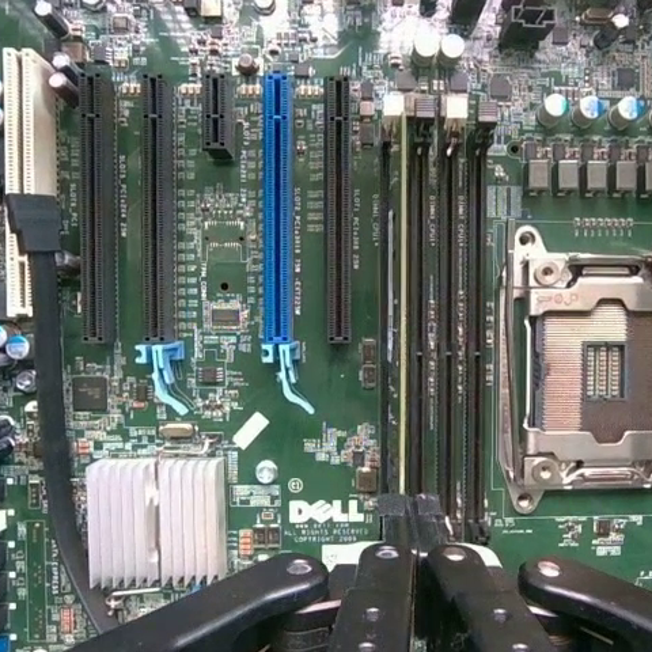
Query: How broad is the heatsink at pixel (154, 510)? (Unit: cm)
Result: About 4.5 cm across.
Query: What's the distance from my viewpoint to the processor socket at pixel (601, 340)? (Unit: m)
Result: It's 0.191 m away.
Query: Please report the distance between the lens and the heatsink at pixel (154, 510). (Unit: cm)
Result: Estimated at 18.1 cm.
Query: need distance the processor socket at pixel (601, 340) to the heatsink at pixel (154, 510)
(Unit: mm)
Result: The distance is about 167 mm.
